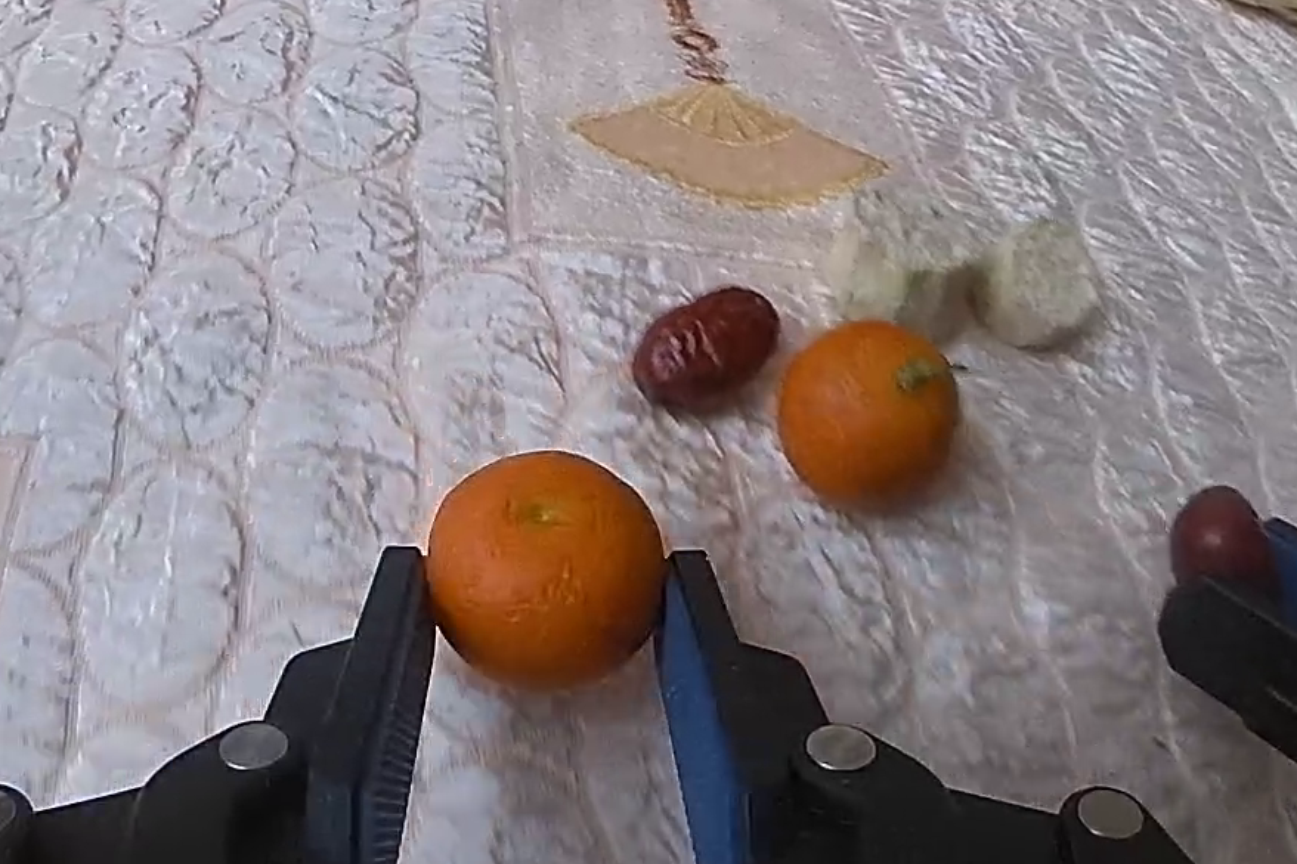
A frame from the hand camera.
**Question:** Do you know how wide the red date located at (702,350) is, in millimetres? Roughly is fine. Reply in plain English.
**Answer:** Side to side, the width of the red date located at (702,350) is about 18 millimetres.

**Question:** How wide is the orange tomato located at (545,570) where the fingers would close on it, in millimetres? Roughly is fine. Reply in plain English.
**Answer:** Edge to edge, the orange tomato located at (545,570) spans 30 millimetres.

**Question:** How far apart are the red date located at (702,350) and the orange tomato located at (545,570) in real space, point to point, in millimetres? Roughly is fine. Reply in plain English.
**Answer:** The distance of the red date located at (702,350) from the orange tomato located at (545,570) is about 65 millimetres.

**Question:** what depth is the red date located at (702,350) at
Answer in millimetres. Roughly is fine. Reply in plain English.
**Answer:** Relative to the camera, the red date located at (702,350) sits at a depth of 158 millimetres.

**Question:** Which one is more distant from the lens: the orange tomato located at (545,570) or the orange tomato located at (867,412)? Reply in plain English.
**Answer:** Of the orange tomato located at (545,570) and the orange tomato located at (867,412), the more remote from the camera is the orange tomato located at (867,412).

